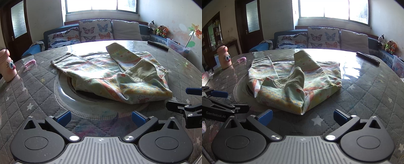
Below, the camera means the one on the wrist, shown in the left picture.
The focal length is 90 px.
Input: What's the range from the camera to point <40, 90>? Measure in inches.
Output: Roughly 9.1 inches.
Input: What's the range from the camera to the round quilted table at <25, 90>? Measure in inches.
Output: Roughly 9.1 inches.
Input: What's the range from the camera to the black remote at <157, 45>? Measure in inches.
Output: Roughly 20.4 inches.
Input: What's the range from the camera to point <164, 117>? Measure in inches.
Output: Roughly 6.5 inches.
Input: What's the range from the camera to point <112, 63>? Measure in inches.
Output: Roughly 12.7 inches.
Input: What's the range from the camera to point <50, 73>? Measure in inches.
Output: Roughly 11.5 inches.
